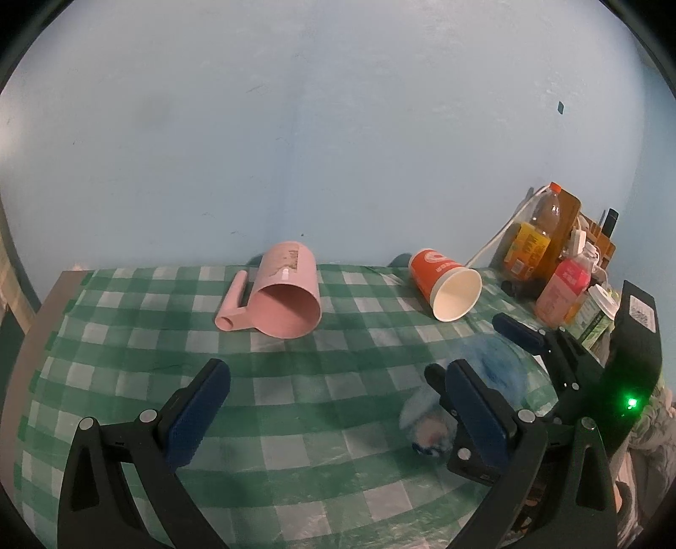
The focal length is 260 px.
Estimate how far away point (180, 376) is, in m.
0.200
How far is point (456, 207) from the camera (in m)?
0.422
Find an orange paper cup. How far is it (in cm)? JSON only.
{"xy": [440, 283], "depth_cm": 33.0}
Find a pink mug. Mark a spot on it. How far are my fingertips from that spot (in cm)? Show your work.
Where the fingertips would meet: at (335, 351), depth: about 13.1 cm
Pink mug: at (282, 307), depth: about 29.8 cm
Forward = object depth - fingertip depth = 29.8 - 13.1 = 16.7 cm
Right of the fingertips: about -6.2 cm
Down from the fingertips: about -0.7 cm
Total distance = sqrt(forward^2 + right^2 + down^2) = sqrt(16.7^2 + (-6.2)^2 + (-0.7)^2) = 17.8 cm
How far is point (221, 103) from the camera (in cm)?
22.1
